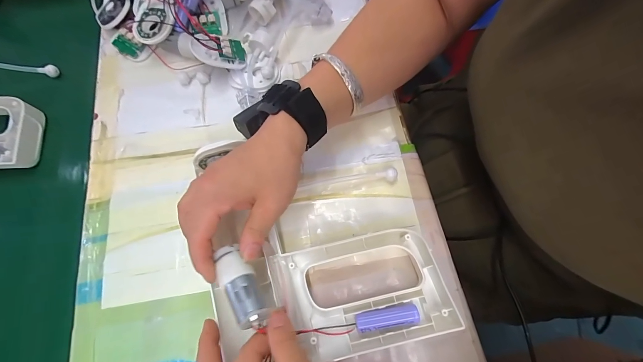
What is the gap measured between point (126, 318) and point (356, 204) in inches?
9.16

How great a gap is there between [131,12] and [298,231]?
0.338 meters

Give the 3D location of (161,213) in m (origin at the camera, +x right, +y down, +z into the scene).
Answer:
(-0.158, 0.032, 0.282)

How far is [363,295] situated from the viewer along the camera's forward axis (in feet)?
0.821

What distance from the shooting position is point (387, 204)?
0.278 m

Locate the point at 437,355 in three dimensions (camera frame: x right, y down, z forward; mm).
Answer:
(97, 145, 237)

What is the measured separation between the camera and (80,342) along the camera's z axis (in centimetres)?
24.8

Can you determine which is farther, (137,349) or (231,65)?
(231,65)

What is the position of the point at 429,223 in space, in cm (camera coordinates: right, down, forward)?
(10.3, 4.1, 27.2)

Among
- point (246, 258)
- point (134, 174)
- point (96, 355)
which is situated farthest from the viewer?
point (134, 174)

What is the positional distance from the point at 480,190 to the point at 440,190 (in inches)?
1.67

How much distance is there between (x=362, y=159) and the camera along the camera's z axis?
0.293 metres

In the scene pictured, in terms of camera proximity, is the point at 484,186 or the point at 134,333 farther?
the point at 484,186

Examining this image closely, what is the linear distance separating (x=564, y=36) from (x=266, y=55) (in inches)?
10.67

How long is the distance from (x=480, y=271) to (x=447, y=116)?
182 mm

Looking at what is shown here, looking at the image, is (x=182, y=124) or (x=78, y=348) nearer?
(x=78, y=348)

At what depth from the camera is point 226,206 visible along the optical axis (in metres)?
0.199

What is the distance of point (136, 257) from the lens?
0.880 ft

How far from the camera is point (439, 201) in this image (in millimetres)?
330

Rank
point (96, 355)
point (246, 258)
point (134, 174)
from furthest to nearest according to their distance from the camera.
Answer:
point (134, 174) > point (96, 355) > point (246, 258)

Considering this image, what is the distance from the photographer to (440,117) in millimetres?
356

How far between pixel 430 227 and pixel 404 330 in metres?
0.095

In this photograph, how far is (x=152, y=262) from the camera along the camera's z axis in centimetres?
26.7
